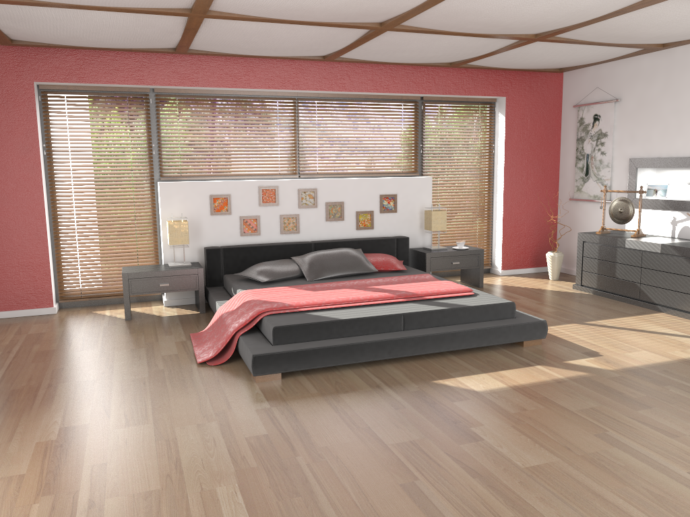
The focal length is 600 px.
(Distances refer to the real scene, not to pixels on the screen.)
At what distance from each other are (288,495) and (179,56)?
14.8 feet

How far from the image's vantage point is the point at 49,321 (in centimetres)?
530

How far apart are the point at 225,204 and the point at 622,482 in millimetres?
4374

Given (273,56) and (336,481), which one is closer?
(336,481)

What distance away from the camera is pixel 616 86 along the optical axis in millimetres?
6389

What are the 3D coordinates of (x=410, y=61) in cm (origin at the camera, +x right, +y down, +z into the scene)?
(64, -195, 591)

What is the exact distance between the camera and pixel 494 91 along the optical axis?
685 centimetres

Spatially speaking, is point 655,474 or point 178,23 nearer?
point 655,474

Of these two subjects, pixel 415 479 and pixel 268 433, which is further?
pixel 268 433

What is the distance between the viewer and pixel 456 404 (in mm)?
3319

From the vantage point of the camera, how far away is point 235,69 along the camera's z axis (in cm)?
584

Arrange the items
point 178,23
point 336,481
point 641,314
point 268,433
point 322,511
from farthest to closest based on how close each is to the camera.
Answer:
point 641,314 → point 178,23 → point 268,433 → point 336,481 → point 322,511

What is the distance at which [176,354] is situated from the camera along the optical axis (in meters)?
4.30

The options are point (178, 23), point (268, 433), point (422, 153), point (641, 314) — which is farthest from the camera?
point (422, 153)

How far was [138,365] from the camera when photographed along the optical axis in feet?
13.3

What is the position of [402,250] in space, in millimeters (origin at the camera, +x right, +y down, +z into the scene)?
(618, -90, 6411)

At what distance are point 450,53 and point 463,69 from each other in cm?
134

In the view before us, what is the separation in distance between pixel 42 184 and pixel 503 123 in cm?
494

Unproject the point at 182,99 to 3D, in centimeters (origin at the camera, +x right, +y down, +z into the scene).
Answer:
(-160, -156, 589)

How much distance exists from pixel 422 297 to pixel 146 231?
9.79ft

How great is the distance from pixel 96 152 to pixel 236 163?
134cm

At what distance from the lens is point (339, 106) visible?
6.44 meters

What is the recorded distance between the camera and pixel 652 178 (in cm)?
627
